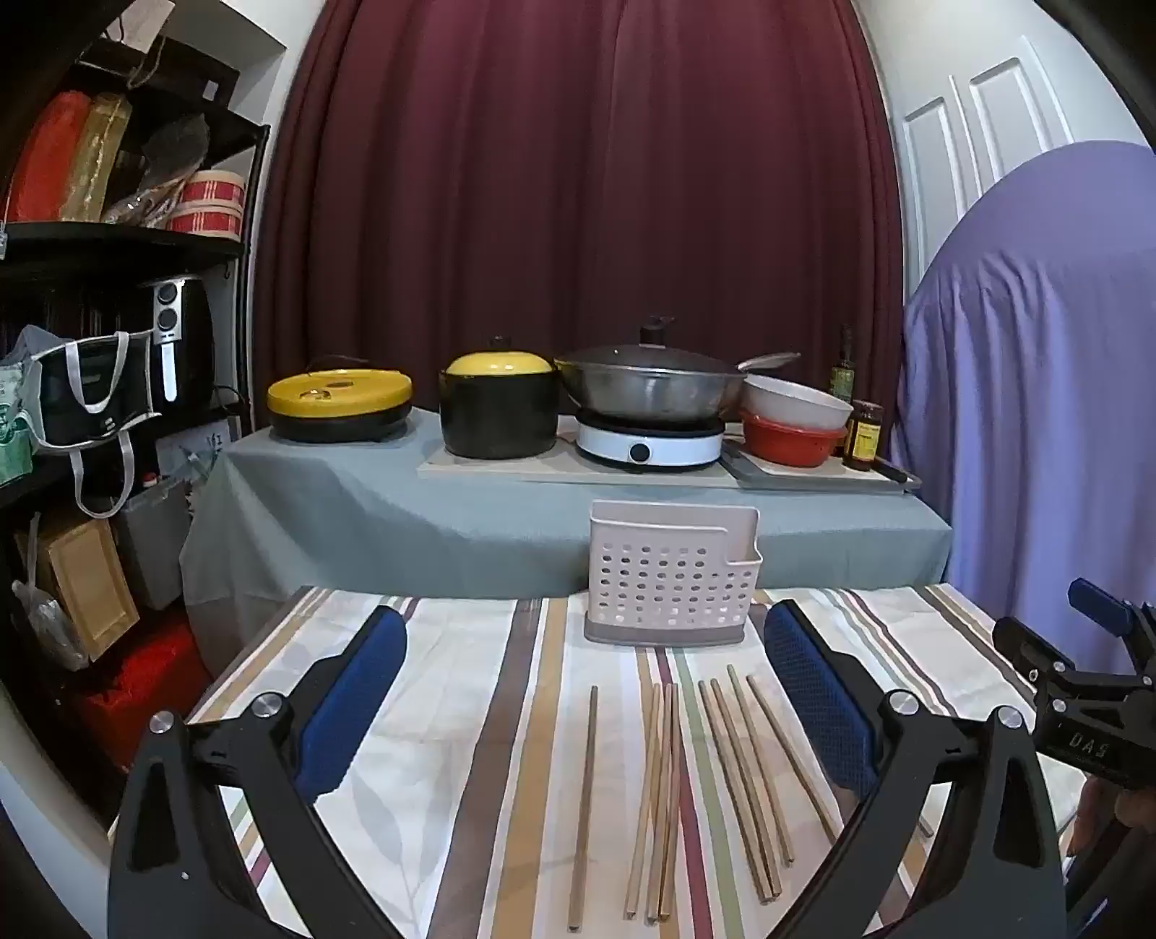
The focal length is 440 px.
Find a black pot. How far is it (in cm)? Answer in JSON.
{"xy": [499, 399], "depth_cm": 68.9}
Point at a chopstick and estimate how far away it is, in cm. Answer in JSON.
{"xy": [592, 725], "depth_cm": 35.0}
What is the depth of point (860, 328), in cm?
86.0
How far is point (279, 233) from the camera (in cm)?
83.2
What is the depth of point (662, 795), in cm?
27.3
